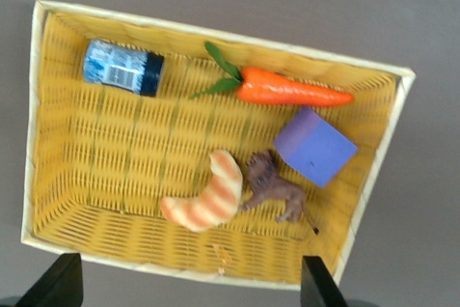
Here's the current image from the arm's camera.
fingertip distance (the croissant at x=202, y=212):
297 mm
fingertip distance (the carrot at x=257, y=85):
275 mm
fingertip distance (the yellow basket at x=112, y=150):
324 mm
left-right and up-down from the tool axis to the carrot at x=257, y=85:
right: 55 mm, up: 77 mm
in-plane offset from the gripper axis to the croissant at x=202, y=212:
left: 9 mm, down: 78 mm
